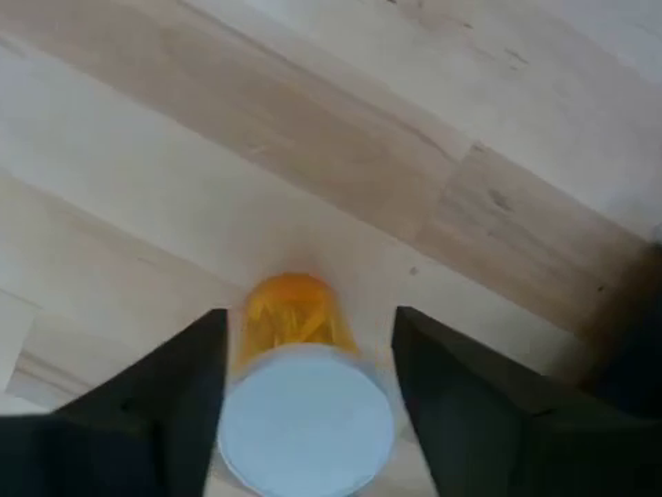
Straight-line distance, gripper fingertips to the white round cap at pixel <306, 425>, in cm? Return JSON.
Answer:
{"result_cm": 2.3}
